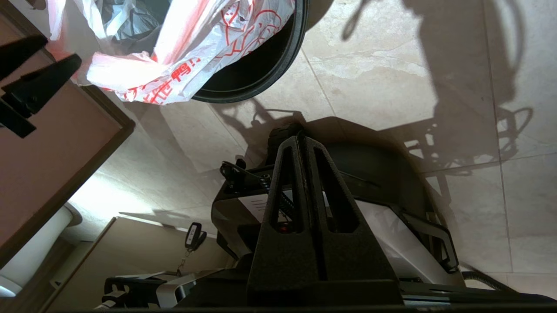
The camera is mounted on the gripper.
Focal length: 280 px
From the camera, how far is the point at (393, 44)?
Around 516 millimeters.
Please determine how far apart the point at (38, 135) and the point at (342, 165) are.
Around 736 millimeters.
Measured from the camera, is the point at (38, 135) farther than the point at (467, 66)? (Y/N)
Y.
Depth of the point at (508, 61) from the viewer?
Around 480 millimeters.
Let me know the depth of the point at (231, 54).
Around 321 millimeters.
